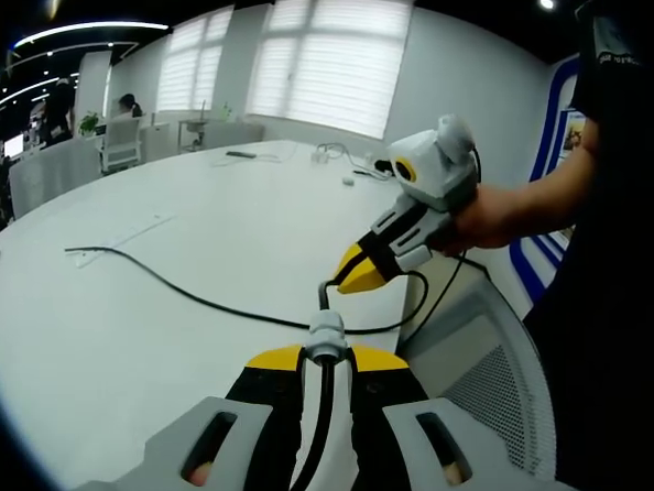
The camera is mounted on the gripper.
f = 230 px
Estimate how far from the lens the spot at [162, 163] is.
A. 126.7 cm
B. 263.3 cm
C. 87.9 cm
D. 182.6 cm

C

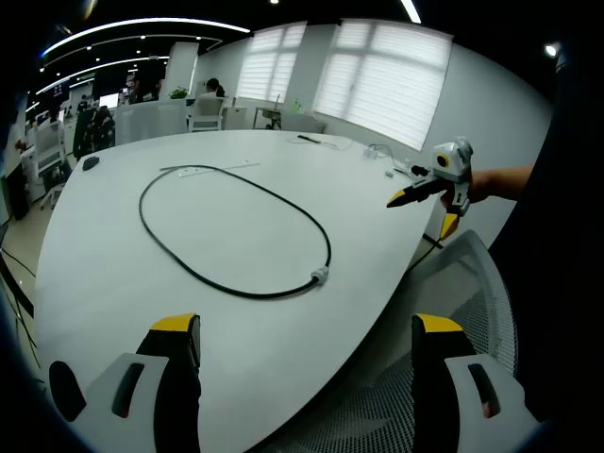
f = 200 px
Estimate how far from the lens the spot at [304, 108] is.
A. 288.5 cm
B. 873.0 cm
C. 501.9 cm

A

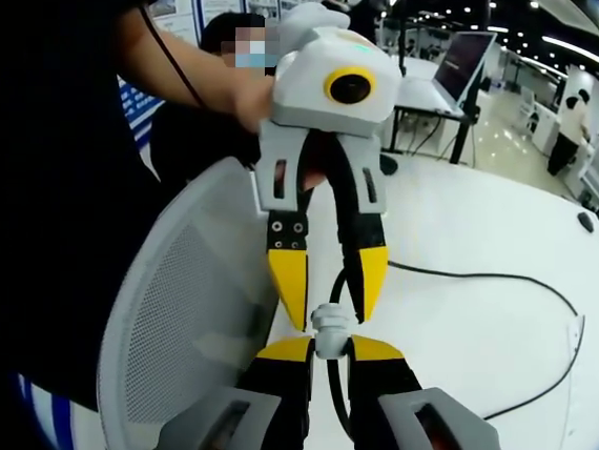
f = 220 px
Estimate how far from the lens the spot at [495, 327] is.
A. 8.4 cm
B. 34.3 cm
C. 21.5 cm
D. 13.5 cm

C

